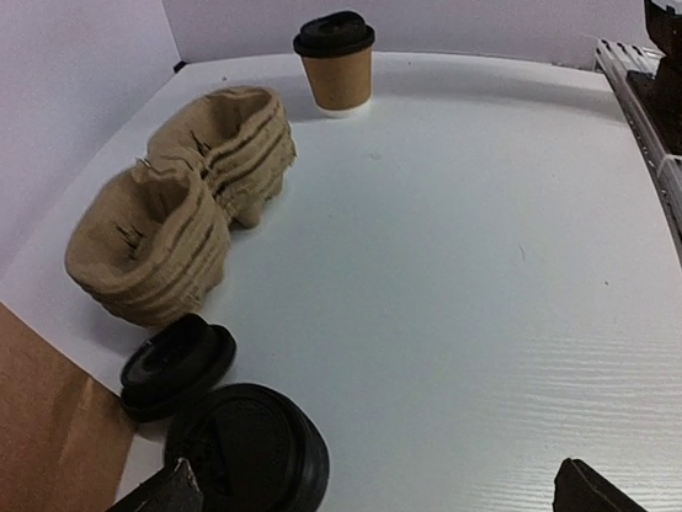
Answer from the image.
1. A person stands in front of the camera, facing it. Which of their hands, right or left, is farther from the brown paper bag @ [64, 430]?
left
2. After a horizontal flip of this frame, like a selfie preview, where would the brown paper bag @ [64, 430] appear: left or right?
right
